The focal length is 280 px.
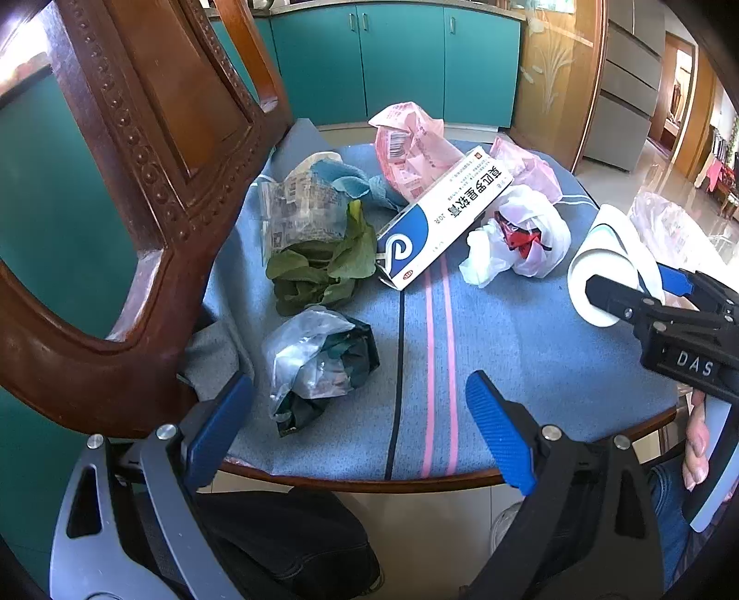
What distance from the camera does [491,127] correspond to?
132.5 cm

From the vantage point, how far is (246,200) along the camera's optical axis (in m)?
0.29

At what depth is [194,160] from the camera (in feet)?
0.52

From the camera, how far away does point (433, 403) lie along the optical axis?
0.532 ft

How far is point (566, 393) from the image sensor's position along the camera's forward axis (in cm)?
14.7

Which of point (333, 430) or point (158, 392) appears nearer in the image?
point (158, 392)

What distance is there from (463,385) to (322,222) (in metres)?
0.16

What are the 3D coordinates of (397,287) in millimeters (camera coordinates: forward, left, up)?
(205, -29, 7)

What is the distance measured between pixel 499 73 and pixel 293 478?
1.78 meters

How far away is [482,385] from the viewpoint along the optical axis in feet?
0.32

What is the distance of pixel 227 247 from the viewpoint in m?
0.25

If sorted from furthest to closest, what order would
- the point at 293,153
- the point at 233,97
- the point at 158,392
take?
the point at 293,153
the point at 233,97
the point at 158,392

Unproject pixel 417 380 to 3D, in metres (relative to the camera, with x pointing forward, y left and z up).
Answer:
(0.174, -0.039, -0.053)

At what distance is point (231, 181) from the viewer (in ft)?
0.66

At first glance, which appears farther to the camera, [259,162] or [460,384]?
[259,162]

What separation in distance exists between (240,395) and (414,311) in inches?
5.51

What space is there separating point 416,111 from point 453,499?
71.8cm
